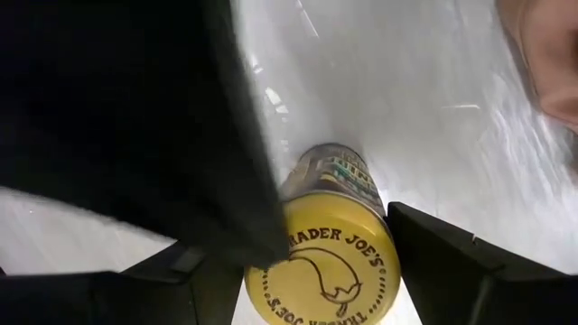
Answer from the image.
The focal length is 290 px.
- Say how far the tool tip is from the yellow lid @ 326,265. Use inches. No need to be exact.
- 1 in.
